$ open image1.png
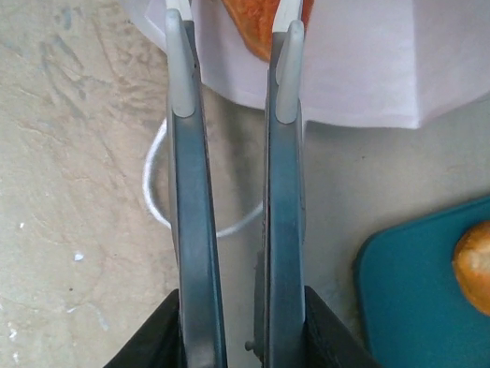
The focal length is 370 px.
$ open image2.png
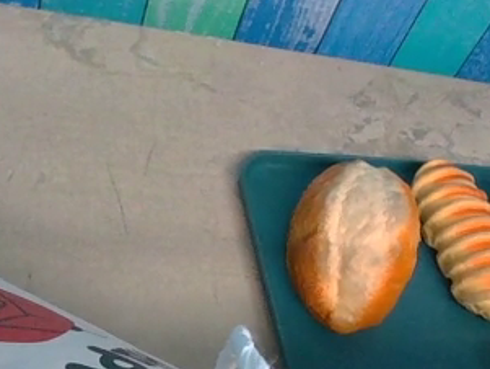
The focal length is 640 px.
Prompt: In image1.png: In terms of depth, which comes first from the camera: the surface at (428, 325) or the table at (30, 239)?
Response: The table at (30, 239).

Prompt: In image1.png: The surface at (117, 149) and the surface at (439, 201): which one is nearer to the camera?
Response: The surface at (117, 149).

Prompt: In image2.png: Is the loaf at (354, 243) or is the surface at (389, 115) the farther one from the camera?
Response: The surface at (389, 115).

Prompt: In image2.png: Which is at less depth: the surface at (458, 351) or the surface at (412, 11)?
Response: The surface at (458, 351).

